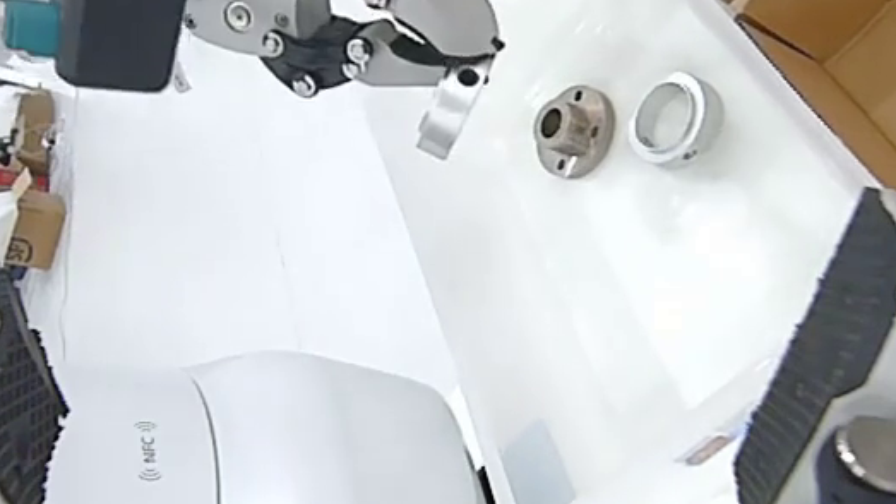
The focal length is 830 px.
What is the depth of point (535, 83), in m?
0.54
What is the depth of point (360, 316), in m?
2.04
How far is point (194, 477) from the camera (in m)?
0.47
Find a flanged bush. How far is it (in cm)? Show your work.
Location: (574, 132)
Edges: (573, 86), (573, 177)
Span in pixels = 177 − 86 = 91 px
Actual span ≈ 5.3 cm
Distance = focal length × actual span / span in pixels = 830 × 5.3 / 91 = 48.3 cm
